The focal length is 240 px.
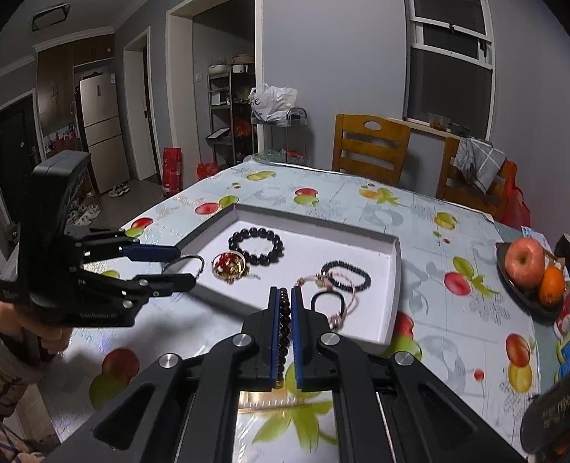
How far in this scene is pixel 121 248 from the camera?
189 mm

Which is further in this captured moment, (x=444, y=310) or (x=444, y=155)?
(x=444, y=155)

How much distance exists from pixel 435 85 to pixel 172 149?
7.607 feet

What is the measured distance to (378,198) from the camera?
1.748ft

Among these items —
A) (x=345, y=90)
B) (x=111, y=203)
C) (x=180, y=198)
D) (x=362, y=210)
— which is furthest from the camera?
(x=111, y=203)

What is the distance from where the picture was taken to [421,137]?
1056 mm

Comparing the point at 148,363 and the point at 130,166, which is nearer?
the point at 148,363

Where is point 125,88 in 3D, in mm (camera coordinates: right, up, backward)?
(-2152, 1972, -2195)

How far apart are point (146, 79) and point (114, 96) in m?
0.54

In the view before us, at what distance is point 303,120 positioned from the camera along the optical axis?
1253 mm

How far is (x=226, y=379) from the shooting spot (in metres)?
0.06

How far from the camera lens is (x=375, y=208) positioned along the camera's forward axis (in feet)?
1.61

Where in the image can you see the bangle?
(189, 256)

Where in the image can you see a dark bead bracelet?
(285, 320)

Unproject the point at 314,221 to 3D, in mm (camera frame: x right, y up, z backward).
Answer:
(48, 16, -378)

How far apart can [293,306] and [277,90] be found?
1.33 m

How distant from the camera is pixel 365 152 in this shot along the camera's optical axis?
3.822 ft

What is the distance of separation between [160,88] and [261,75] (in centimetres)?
133.0

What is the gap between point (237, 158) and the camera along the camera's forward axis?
102.33 inches
